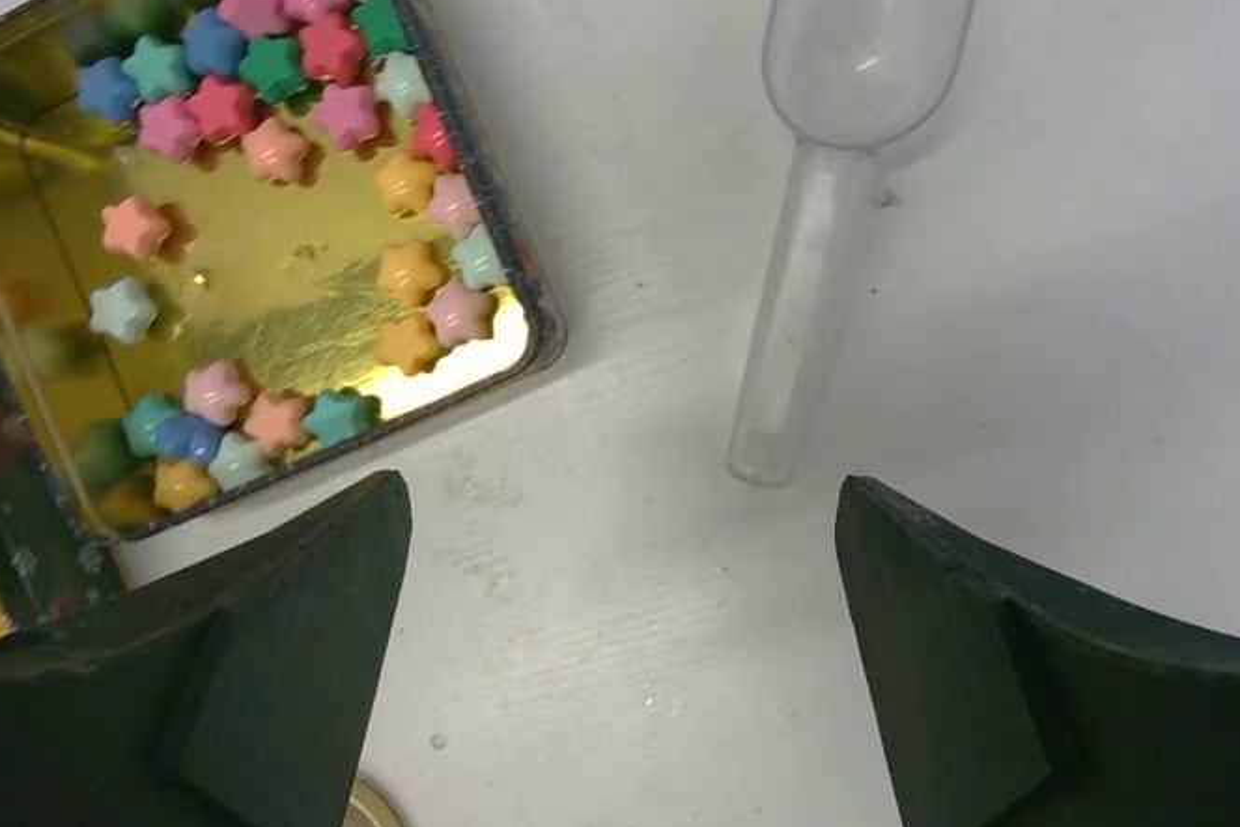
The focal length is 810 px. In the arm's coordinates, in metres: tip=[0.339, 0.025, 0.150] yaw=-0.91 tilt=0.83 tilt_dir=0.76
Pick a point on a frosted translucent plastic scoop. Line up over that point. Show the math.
Frosted translucent plastic scoop: pixel (871, 15)
Going straight down, the gripper lands at: (671, 419)
Error right in the picture ~ 0.069 m
Error up in the picture ~ 0.143 m
Picture right, in the arm's axes = (cos(yaw), sin(yaw)) = (cos(-0.91), sin(-0.91)) = (0.614, -0.790)
Picture up, in the arm's axes = (-sin(yaw), cos(yaw)) = (0.790, 0.614)
Move = error right * picture right + error up * picture up = 0.069 * (0.614, -0.790) + 0.143 * (0.790, 0.614) = (0.155, 0.033) m
New position = tip + move = (0.339, 0.025) + (0.155, 0.033) = (0.494, 0.058) m
Distance to move = sqrt(0.155**2 + 0.033**2) = 0.158 m
Lined up before the move (within 0.02 m)? 0.158 >= 0.02, so no
